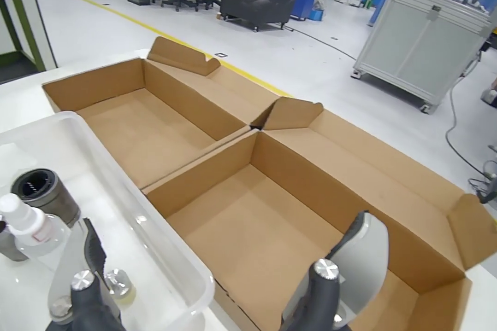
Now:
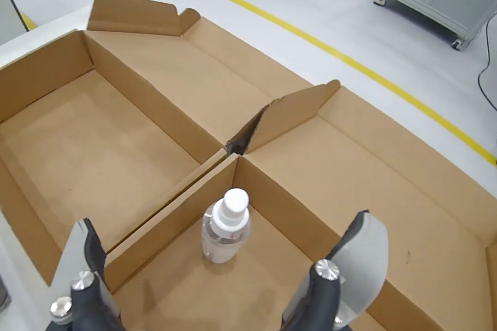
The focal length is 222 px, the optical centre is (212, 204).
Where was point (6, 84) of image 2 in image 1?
[85, 84]
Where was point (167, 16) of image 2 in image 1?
[199, 61]
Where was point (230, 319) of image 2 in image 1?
[253, 242]
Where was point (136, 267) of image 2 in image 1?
[181, 202]
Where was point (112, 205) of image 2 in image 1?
[160, 166]
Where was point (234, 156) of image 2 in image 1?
[255, 130]
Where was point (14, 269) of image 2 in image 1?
[79, 203]
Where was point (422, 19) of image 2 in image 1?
[391, 89]
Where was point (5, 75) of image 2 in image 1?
[86, 77]
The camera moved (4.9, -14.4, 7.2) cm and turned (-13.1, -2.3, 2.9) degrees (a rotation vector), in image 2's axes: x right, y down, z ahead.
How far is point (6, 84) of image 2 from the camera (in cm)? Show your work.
In image 1: (85, 84)
Lens distortion: too large to triangulate
Depth: about 30.2 cm
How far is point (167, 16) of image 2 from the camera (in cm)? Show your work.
In image 1: (199, 61)
Lens distortion: too large to triangulate
Depth: about 40.0 cm
